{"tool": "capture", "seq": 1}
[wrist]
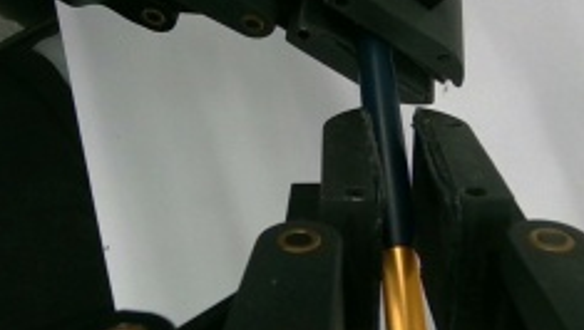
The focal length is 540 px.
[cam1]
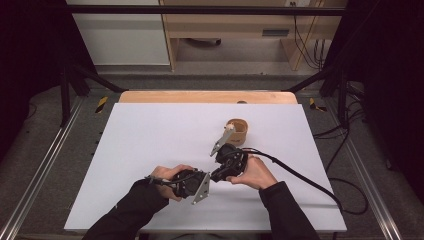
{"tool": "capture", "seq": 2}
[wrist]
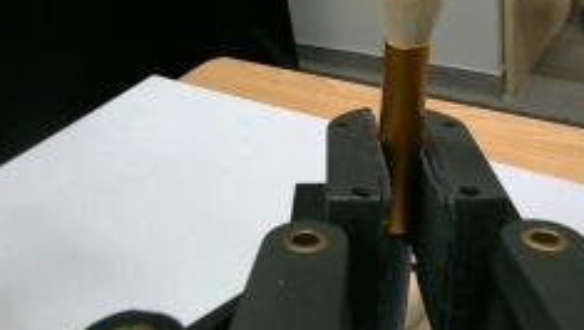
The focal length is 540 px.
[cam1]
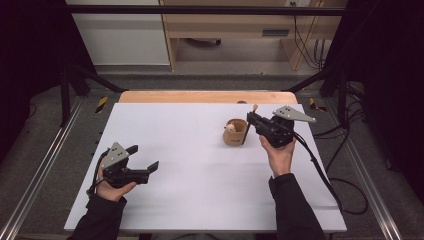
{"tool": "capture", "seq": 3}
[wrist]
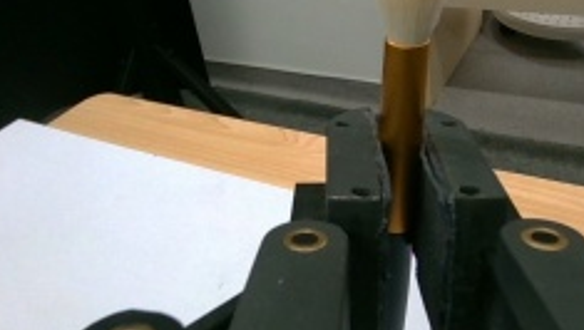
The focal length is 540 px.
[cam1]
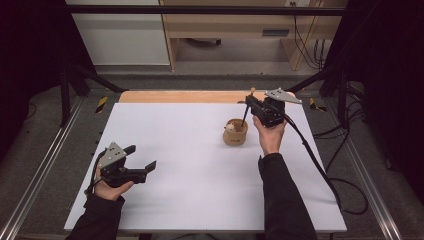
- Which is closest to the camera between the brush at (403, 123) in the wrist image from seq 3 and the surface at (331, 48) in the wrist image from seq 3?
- The brush at (403, 123) in the wrist image from seq 3 sits closer.
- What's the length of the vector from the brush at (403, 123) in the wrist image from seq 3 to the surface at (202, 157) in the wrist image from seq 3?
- About 43.0 centimeters, straight-line.
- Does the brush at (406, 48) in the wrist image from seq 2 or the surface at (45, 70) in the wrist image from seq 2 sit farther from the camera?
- The more distant is the surface at (45, 70) in the wrist image from seq 2.
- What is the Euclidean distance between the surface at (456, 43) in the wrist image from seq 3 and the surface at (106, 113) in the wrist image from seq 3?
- Close to 131.9 centimeters.
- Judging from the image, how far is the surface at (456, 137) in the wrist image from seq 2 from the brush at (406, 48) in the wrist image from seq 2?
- Around 1.9 centimeters.
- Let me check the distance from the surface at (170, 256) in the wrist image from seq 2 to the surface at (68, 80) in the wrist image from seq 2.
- The distance is about 102.4 centimeters.
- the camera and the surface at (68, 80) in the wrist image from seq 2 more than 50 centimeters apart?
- yes
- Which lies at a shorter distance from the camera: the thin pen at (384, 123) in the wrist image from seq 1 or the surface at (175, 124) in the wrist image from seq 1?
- It looks like the thin pen at (384, 123) in the wrist image from seq 1 is nearer.
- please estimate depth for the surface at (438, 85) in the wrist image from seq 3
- About 159.3 centimeters from the camera.
